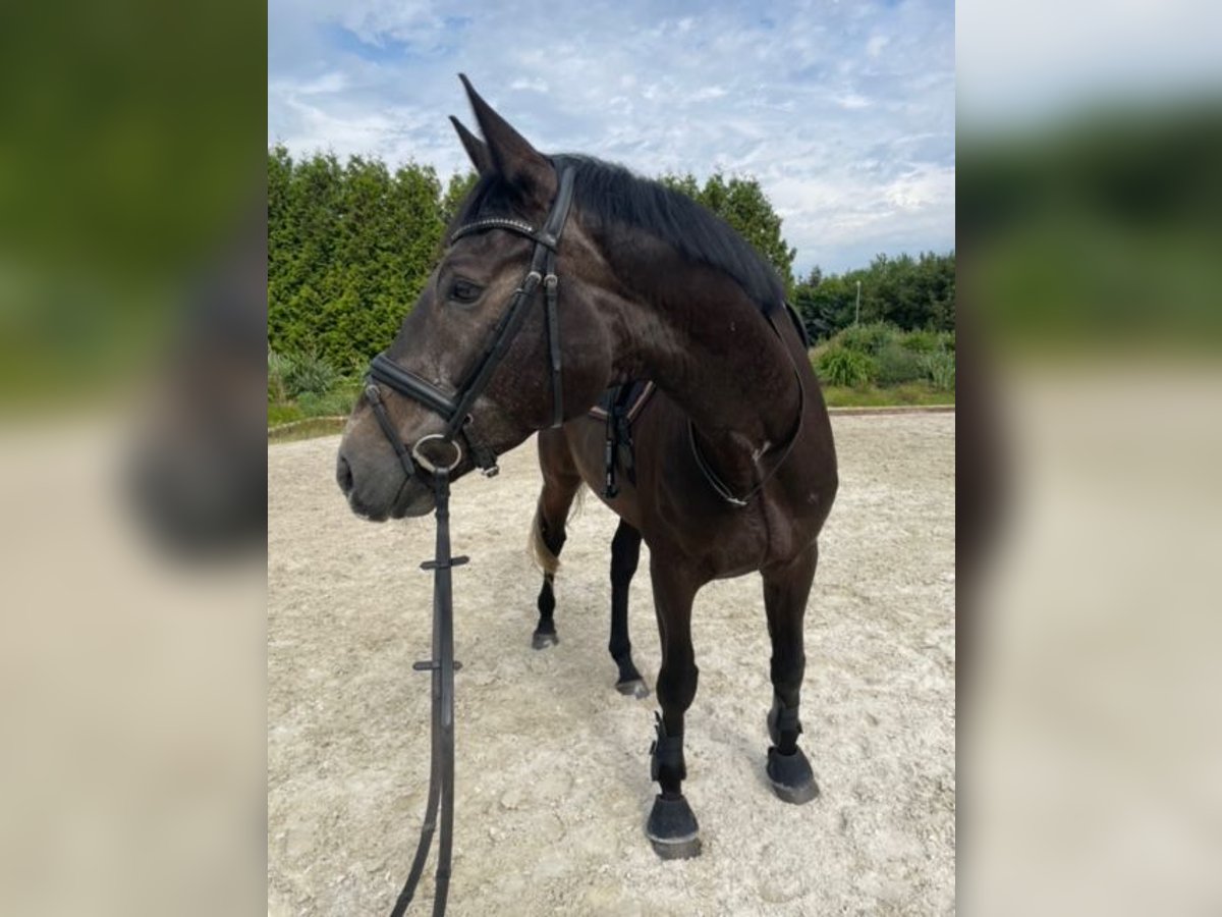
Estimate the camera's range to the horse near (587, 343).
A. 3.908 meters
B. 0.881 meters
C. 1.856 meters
C. 1.856 meters
